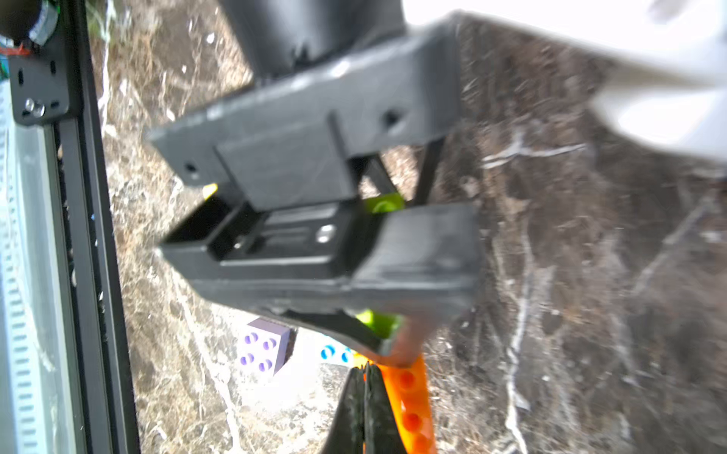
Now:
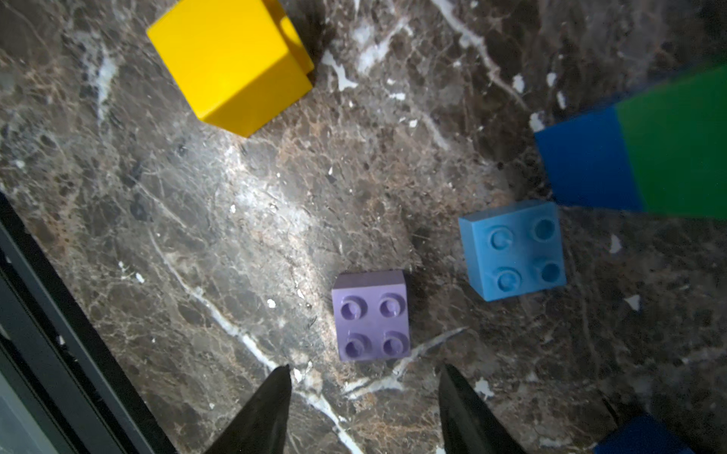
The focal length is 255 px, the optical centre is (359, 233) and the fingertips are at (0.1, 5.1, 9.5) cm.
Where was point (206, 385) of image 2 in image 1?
[166, 354]
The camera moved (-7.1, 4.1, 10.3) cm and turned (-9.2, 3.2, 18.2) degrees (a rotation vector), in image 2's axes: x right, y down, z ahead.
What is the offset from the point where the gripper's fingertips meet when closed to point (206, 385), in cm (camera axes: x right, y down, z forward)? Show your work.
Same point in image 1: (166, 354)
Lens distortion: small
With the camera's turn undone = (166, 354) rotated by (9.2, -3.2, -18.2) degrees = (199, 364)
Shift in y = 364 − 385 = -21 px
Pixels from centre = 364 − 233 = 131 px
Depth = (focal length × move down − pixels from centre × move ahead) / shift = (255 × 4.1 − 131 × 10.3) / (-21) = (1045.5 − 1349.3) / (-21) = -303.8 / (-21) = 14.5 cm
Right of the camera ≈ -8.7 cm
Down from the camera ≈ 8.1 cm
From the fingertips = (right, down, depth) − fingertips = (-8.7, 8.1, 14.5) − (0.1, 5.1, 9.5) = (-8.8, 3.0, 5.0) cm
Between the fingers? no
